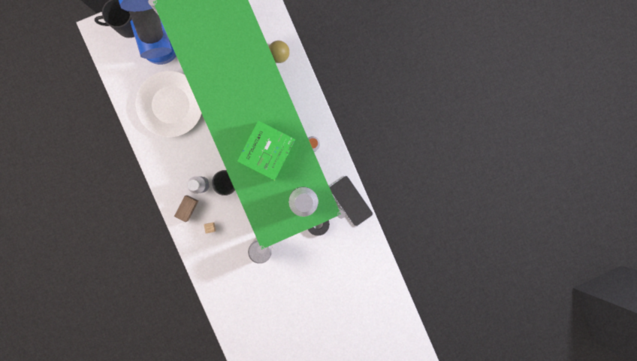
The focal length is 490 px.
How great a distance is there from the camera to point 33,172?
80.80 inches

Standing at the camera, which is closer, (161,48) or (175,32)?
(175,32)

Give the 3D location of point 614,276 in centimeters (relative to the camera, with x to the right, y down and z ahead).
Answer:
(127.3, 41.1, 211.6)

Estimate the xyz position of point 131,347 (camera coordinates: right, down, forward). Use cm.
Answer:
(-79.1, 70.5, 207.8)

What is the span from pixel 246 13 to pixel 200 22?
0.086m

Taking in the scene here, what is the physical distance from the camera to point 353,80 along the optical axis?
6.960ft

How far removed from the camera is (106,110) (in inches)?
81.36

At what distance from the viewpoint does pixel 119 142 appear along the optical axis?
81.51 inches

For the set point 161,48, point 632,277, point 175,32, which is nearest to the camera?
point 175,32

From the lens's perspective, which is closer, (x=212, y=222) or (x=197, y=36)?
(x=197, y=36)

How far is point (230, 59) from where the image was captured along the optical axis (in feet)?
2.999

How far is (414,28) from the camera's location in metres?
2.134

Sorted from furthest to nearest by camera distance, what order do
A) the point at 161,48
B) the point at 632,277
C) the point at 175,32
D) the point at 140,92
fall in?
the point at 632,277 → the point at 140,92 → the point at 161,48 → the point at 175,32

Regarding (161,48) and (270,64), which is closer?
(270,64)

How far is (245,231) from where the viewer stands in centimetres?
149.0

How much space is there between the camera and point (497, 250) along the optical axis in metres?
2.161

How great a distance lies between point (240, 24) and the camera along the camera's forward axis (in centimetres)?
91.5

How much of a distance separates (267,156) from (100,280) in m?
1.510

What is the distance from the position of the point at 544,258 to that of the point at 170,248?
162.3 cm

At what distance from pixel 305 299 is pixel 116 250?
3.265 ft

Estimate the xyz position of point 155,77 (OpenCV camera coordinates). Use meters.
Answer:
(-0.483, -0.303, 1.455)

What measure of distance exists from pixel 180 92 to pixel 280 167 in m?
0.714

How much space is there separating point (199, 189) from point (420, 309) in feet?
3.975
